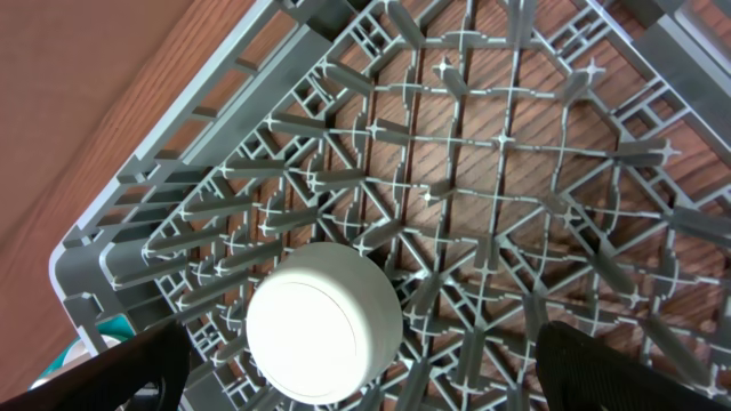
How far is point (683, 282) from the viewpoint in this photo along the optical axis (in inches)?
9.51

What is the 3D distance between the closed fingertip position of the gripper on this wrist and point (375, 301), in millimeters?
167

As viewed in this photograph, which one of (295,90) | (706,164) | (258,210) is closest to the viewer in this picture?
(706,164)

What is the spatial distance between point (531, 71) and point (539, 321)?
17.5cm

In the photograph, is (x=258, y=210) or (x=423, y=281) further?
(x=258, y=210)

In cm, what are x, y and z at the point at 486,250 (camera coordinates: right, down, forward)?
(9.2, 3.5, 27.6)

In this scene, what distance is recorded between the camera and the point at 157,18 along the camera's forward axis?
1.224ft

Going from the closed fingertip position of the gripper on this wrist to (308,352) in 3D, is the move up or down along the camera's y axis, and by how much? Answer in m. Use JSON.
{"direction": "down", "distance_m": 0.066}

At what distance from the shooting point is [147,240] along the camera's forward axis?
1.321 ft

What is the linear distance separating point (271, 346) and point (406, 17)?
9.47 inches

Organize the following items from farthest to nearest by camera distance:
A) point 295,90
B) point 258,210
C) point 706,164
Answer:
point 258,210 > point 295,90 > point 706,164

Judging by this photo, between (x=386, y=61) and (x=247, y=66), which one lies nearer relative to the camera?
(x=247, y=66)

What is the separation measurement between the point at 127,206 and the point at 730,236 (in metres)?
0.44

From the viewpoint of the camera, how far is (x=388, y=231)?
28.6 cm

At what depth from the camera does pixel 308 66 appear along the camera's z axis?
0.31 meters

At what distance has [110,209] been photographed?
32.3cm

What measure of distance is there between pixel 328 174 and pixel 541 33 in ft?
0.60

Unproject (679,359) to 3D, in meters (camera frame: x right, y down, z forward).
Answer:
(0.179, 0.088, 0.208)

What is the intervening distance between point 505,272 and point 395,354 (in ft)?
0.35

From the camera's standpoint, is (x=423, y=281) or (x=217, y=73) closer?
(x=217, y=73)

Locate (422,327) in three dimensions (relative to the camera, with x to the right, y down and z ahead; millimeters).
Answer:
(48, 100, 300)

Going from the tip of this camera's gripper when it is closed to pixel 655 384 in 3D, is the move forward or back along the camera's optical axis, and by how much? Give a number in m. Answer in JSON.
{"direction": "back", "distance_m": 0.034}

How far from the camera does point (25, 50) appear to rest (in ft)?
1.08

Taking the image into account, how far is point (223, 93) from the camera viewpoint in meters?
0.29

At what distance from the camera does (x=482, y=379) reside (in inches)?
11.55

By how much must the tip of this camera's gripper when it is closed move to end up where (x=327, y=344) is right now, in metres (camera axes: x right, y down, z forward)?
(-0.023, 0.059, 0.152)

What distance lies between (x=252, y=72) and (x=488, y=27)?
0.592 feet
